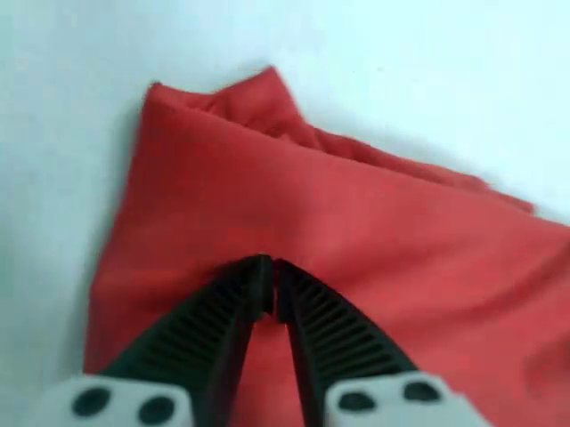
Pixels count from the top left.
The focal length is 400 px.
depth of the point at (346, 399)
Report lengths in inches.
about 3.0 inches

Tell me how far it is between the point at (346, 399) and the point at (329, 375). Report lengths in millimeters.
about 8 millimeters

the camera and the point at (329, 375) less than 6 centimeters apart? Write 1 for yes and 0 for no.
0

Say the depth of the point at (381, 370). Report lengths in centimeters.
about 8.4 centimeters

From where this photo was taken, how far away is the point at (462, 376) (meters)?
about 0.166 meters

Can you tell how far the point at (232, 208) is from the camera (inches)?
about 5.3 inches

